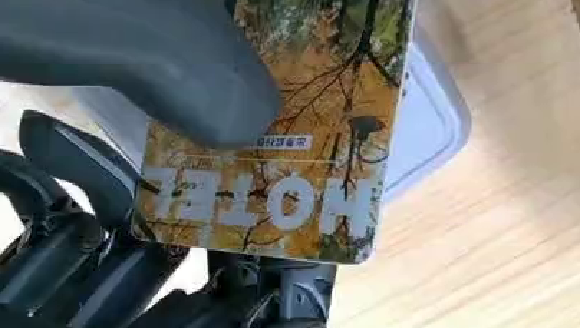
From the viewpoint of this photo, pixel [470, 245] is 235 mm away.
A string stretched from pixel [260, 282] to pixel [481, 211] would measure 125 mm.
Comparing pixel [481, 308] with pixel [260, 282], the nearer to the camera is pixel [260, 282].
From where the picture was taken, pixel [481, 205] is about 229 mm away.
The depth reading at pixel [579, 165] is 228 mm.
